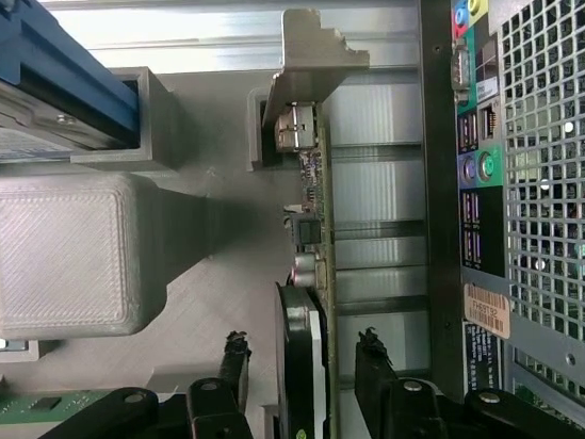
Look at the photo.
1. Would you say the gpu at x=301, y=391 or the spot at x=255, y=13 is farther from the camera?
spot at x=255, y=13
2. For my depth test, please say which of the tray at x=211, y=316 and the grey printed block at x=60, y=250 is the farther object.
tray
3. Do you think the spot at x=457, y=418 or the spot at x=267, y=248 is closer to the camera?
spot at x=457, y=418
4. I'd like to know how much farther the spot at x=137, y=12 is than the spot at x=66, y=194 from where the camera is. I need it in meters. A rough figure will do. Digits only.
0.14
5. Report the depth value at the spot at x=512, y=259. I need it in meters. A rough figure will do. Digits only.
0.16
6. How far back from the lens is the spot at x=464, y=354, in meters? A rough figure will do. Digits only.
0.21
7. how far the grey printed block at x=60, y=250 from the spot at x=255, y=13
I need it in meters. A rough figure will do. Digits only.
0.18
